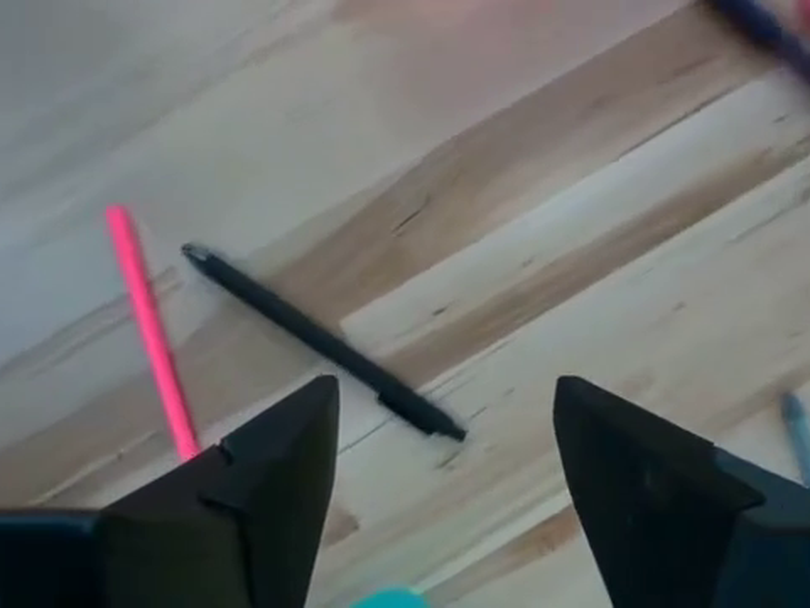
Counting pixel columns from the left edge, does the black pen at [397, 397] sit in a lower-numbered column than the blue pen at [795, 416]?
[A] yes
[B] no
[A] yes

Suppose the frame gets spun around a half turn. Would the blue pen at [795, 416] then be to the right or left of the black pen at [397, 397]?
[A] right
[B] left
[B] left

